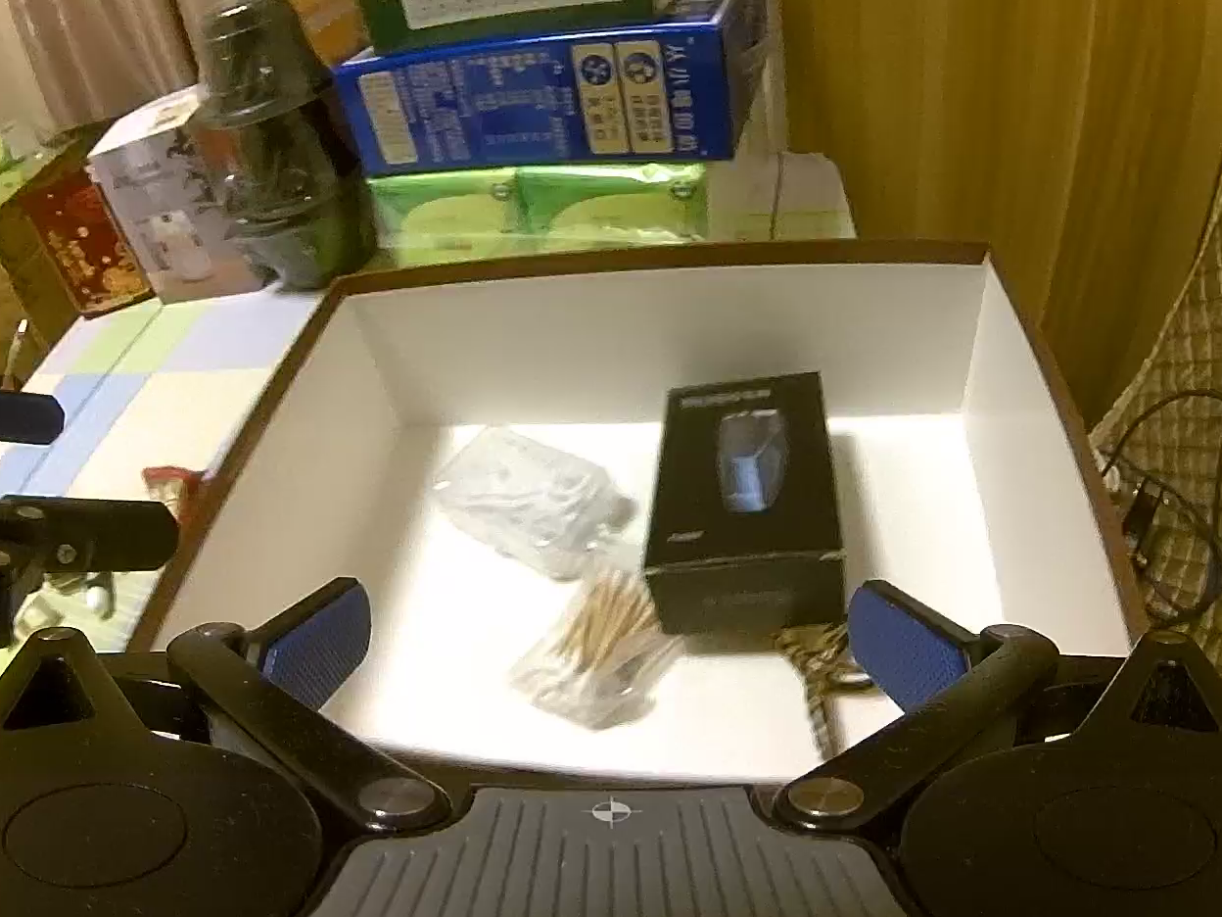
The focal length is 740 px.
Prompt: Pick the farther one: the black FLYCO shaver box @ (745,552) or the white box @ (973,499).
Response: Of the two, the black FLYCO shaver box @ (745,552) and the white box @ (973,499), the farther is the white box.

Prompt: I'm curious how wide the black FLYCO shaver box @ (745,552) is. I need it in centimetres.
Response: The black FLYCO shaver box @ (745,552) is roughly 7.6 centimetres across.

